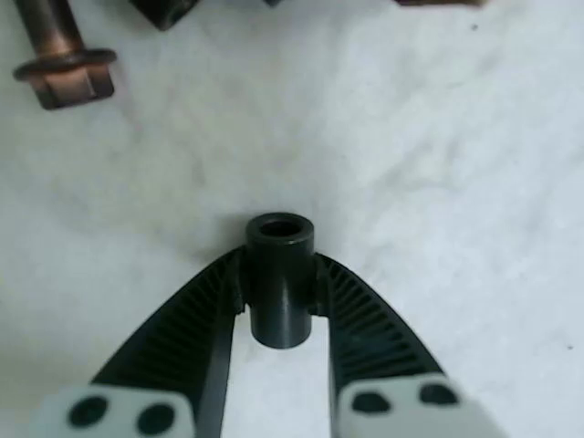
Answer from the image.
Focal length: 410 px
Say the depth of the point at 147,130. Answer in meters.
About 0.117m.

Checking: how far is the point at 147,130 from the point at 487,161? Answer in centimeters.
About 10.0cm.

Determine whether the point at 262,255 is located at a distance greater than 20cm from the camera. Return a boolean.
False

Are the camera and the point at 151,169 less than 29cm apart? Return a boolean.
True

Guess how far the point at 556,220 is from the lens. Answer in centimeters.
About 13.2cm.

